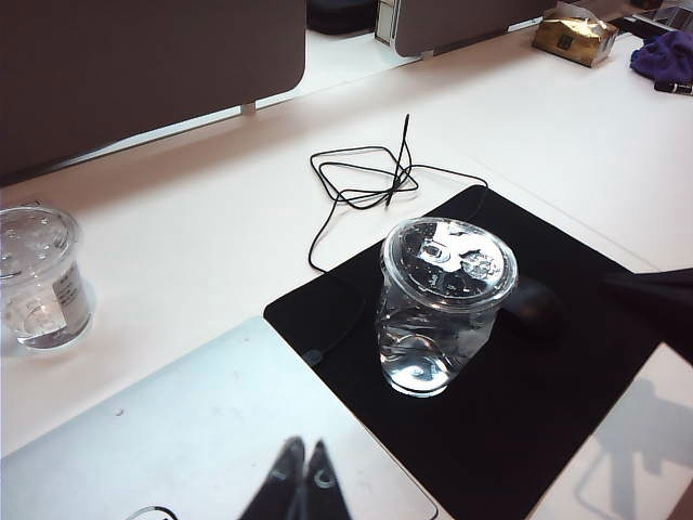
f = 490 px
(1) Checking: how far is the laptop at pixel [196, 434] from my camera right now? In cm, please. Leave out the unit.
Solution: 37.6
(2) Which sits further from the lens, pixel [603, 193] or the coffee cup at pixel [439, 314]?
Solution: pixel [603, 193]
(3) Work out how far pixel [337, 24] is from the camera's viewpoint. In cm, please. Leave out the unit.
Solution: 99.9
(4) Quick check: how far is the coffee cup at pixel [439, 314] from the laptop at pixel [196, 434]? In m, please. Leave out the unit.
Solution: 0.206
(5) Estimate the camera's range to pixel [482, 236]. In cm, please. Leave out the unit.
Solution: 36.7
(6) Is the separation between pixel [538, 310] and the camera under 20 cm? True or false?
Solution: false
